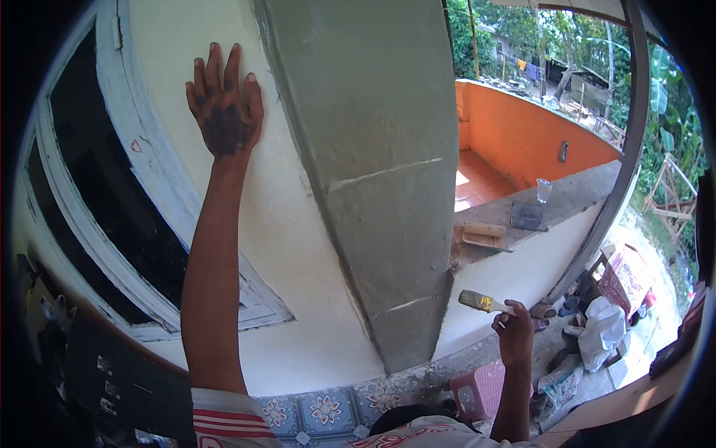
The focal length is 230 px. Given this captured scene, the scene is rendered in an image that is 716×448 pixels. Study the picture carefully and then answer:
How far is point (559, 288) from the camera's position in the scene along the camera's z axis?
3.780 ft

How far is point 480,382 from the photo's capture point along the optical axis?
31.63 inches

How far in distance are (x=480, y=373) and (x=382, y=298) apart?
738 millimetres

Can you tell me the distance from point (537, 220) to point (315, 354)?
3.385 ft

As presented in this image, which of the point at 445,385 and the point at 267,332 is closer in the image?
the point at 267,332

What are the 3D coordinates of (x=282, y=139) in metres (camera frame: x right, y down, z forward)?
(-0.126, -0.136, 0.321)

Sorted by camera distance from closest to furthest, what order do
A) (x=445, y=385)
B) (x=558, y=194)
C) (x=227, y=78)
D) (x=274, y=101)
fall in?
1. (x=227, y=78)
2. (x=274, y=101)
3. (x=558, y=194)
4. (x=445, y=385)

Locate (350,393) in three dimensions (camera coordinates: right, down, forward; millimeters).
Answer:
(-93, 1132, 1271)

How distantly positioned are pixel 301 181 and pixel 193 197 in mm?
211

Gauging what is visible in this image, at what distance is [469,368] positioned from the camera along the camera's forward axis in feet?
4.081

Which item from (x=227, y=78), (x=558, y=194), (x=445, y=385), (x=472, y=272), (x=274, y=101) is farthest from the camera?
(x=445, y=385)

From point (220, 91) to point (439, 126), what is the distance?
34.2cm

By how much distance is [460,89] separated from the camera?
2.795 metres

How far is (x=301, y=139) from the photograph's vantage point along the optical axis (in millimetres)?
323

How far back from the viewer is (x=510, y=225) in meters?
0.672

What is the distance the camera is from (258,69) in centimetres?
24.3

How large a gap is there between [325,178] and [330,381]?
53.98 inches

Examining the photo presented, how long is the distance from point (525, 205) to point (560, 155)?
6.110 feet

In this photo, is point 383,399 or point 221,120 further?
point 383,399

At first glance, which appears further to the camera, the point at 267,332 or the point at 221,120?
the point at 267,332

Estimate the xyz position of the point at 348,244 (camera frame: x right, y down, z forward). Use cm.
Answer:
(-3.1, 3.3, 46.7)

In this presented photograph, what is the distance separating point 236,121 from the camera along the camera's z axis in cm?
24.5

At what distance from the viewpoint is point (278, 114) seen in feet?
0.969
